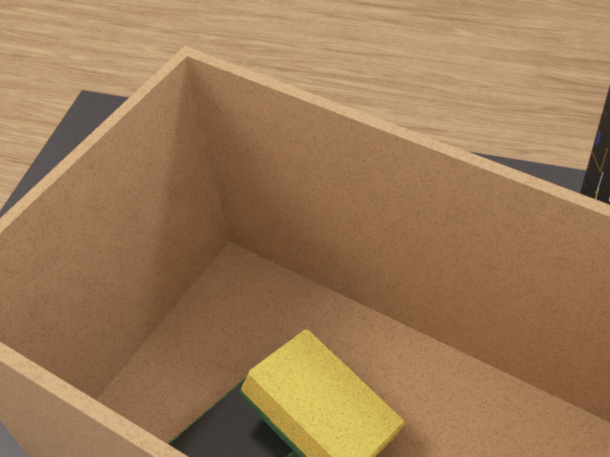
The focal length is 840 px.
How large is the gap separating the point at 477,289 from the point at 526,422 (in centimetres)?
11.7

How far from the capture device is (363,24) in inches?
83.12

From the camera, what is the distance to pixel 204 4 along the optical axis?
87.08 inches

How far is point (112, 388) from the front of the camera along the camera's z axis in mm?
684

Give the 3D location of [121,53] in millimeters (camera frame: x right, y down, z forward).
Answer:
(-462, -439, 2107)

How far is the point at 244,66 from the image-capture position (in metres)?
2.042

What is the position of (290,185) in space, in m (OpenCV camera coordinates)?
(-0.011, -0.033, 0.648)

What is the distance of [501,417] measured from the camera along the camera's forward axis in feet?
2.109

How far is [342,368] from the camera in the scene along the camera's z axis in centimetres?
63.0

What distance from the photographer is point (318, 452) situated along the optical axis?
0.586 metres

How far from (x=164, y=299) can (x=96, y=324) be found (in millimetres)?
84

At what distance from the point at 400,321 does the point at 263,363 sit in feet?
0.474

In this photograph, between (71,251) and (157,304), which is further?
(157,304)

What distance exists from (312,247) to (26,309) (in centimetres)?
23.8

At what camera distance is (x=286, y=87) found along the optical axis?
1.886ft

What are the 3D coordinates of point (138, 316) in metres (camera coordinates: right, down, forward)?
(-0.136, 0.071, 0.685)

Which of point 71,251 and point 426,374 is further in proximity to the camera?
point 426,374

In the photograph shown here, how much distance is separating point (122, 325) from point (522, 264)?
0.316 meters

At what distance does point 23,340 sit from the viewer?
56.9 cm

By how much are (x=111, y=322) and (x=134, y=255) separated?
5.7cm
